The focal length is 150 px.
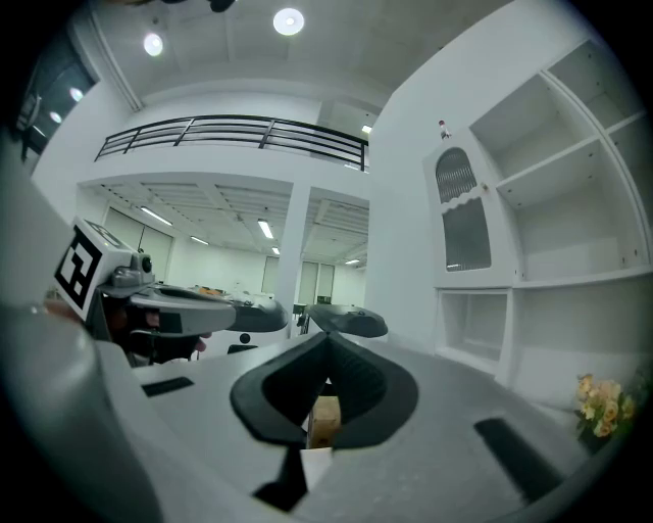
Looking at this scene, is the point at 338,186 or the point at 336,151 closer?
the point at 338,186

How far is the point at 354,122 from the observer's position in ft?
10.365

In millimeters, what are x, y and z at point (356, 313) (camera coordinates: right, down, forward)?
(182, 357, 921)

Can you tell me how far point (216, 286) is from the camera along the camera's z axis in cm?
554.8

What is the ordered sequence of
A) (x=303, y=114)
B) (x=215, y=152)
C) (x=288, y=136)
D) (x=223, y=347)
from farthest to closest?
(x=303, y=114) > (x=288, y=136) > (x=215, y=152) > (x=223, y=347)

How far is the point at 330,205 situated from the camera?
2.767 metres

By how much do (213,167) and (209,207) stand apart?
1.817m

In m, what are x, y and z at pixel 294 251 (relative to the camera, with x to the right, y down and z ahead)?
(-0.361, -0.048, 1.647)

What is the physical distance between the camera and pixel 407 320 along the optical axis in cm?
99.8

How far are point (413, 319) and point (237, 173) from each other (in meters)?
2.351

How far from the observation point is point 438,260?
1.828 ft

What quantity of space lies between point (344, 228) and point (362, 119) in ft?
9.404

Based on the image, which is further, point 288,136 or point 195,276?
point 195,276

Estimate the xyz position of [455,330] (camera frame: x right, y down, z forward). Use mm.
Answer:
(572, 332, 529)

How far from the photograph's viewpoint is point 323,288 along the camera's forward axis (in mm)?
6524

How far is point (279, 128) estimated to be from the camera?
2029mm

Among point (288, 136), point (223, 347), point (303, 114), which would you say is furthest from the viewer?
point (303, 114)

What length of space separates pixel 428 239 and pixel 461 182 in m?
0.534

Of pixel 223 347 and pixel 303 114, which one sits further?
pixel 303 114

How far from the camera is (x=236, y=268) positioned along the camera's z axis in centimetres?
584.9

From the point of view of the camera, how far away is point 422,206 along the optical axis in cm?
101.4

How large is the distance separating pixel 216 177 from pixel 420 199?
233.1cm

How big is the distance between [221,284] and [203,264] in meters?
1.226
